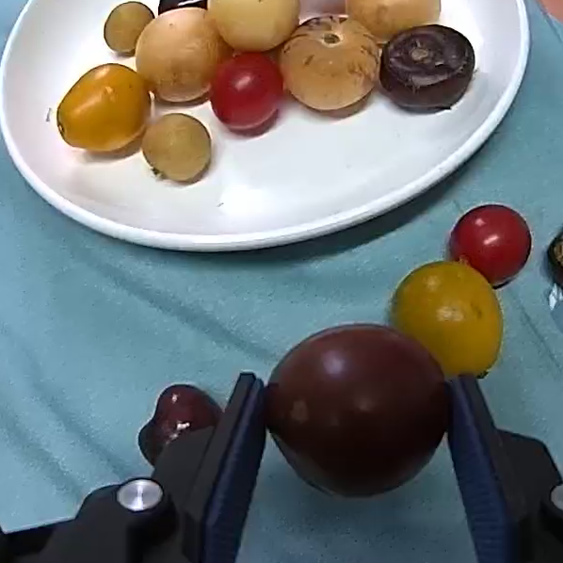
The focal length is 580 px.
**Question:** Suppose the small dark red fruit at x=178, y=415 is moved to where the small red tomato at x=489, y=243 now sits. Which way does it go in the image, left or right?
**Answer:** Right.

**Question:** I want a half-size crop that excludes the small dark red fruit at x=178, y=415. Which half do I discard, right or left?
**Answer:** Left.

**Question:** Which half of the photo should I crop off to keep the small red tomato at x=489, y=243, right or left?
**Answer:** Left.

